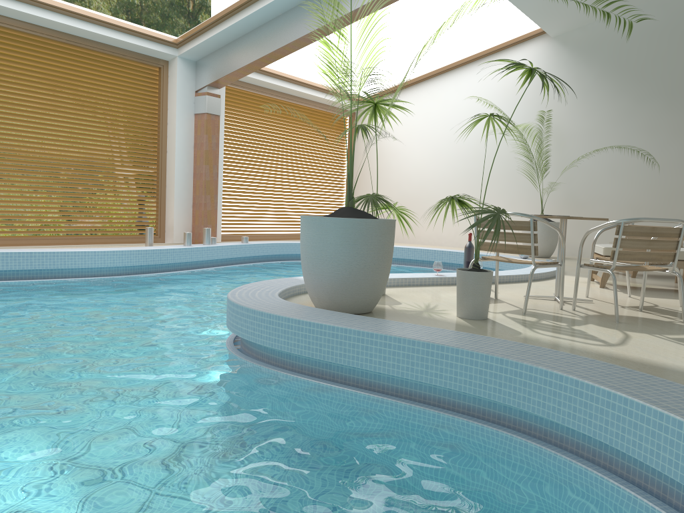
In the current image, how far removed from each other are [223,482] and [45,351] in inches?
86.0

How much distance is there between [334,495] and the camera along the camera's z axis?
1.98m

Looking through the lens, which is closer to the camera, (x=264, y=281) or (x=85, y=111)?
(x=264, y=281)

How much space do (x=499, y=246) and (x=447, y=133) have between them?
8554mm

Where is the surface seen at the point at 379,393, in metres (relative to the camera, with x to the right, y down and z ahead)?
(0.20, 0.71, 3.08)

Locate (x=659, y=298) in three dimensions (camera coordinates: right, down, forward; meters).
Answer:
(2.95, 0.39, 5.50)

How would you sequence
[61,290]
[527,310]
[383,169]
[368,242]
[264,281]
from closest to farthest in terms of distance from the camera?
[368,242] < [527,310] < [264,281] < [61,290] < [383,169]

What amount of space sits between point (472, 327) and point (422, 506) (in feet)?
6.17

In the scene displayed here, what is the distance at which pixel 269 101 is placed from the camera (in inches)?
475

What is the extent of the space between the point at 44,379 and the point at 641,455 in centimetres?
281

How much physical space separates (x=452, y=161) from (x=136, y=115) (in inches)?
253

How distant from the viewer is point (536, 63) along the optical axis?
11480 millimetres

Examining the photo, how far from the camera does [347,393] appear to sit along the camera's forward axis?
3086 mm

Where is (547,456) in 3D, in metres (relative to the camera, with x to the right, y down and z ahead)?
(0.83, 0.81, 2.39)

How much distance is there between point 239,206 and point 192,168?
1724 mm

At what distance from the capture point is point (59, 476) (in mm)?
2032

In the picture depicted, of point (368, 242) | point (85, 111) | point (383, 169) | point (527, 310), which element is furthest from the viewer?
point (383, 169)

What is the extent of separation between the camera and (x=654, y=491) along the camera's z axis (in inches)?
83.1

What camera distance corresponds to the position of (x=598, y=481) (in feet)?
7.13

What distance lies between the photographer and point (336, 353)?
3172 mm

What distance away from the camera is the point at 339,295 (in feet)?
12.7

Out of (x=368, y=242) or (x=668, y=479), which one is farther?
(x=368, y=242)

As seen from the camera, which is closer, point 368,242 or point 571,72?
point 368,242
